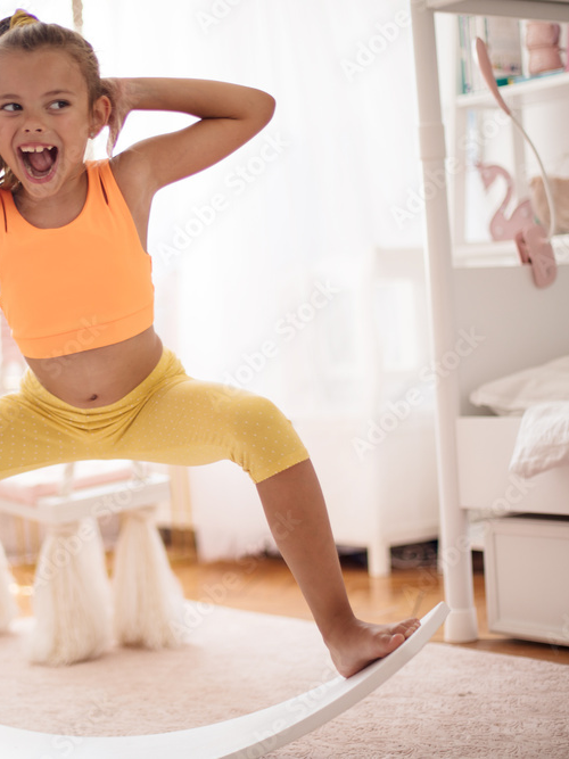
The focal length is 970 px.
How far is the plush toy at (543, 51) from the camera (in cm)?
251.8
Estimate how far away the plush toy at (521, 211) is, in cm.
242.2
